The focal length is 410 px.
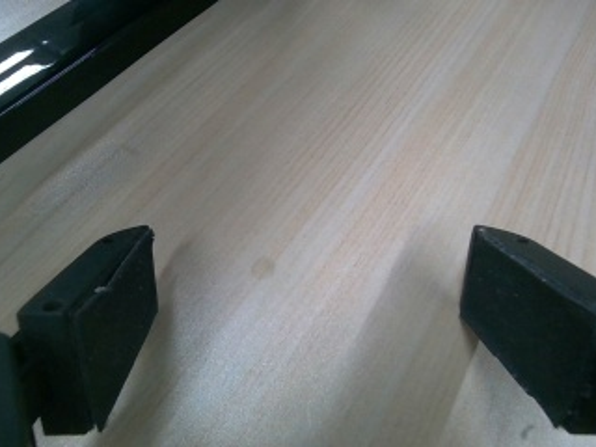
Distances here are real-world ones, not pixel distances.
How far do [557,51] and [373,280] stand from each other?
0.412ft

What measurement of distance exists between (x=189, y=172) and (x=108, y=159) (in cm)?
2.6

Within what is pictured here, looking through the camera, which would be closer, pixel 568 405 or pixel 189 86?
pixel 568 405

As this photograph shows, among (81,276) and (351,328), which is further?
(351,328)

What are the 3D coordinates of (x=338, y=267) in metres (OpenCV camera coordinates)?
(0.010, 0.012, 0.110)

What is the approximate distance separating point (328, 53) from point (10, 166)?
0.377 ft

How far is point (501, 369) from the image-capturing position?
100 mm

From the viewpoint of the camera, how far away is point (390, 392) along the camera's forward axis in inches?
3.74

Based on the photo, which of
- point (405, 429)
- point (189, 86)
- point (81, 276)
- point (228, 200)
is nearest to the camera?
point (81, 276)

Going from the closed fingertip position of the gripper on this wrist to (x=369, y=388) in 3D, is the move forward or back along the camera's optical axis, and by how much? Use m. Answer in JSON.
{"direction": "back", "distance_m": 0.019}

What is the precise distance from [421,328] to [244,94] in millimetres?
93

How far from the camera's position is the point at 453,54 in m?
0.16

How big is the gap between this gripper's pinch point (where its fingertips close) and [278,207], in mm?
15

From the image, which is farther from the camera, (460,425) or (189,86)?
(189,86)

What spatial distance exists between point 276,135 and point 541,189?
0.08 metres

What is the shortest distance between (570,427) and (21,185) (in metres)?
0.14

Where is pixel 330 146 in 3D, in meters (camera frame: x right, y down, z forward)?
(0.010, -0.025, 0.130)

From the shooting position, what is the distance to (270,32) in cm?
15.6

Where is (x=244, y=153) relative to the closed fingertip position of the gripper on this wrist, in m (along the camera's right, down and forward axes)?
(-0.018, -0.029, 0.012)

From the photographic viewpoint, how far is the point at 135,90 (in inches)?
5.34

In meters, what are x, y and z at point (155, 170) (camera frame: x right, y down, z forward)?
(-0.043, -0.016, 0.120)

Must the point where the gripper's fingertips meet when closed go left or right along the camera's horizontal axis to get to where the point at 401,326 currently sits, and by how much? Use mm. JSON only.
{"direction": "right", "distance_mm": 24}

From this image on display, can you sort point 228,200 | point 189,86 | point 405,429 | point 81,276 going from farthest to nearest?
point 189,86, point 228,200, point 405,429, point 81,276

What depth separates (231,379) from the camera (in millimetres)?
93

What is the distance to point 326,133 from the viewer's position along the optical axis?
132 millimetres

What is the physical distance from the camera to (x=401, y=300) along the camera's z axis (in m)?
0.11

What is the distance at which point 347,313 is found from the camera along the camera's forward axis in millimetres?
104
